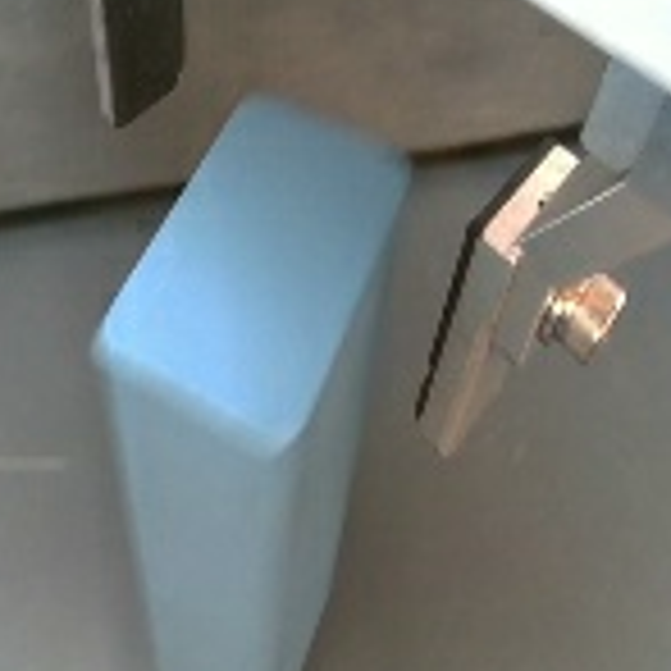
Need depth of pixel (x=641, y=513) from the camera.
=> Roughly 19.9 centimeters.
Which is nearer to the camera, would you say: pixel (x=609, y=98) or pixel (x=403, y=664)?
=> Pixel (x=609, y=98).
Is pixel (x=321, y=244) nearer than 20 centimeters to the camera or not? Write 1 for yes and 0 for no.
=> 1
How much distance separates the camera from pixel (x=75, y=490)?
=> Roughly 18.1 centimeters.
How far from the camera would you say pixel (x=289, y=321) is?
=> Roughly 8.6 centimeters.
